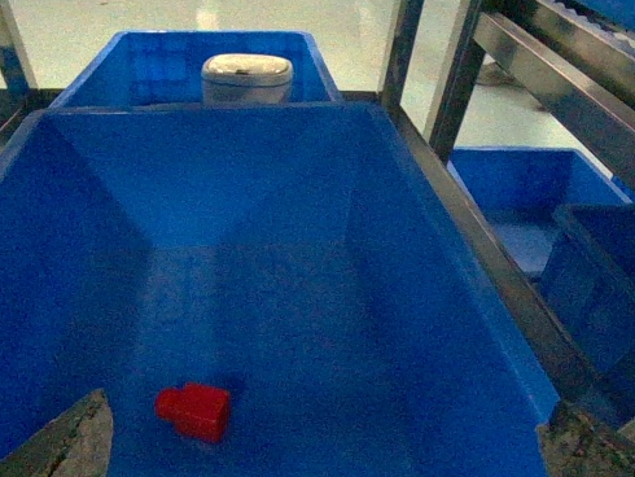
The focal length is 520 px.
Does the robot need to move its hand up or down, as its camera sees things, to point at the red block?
down
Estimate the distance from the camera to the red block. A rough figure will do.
0.41 meters
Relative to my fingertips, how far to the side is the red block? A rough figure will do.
left by 0.08 meters
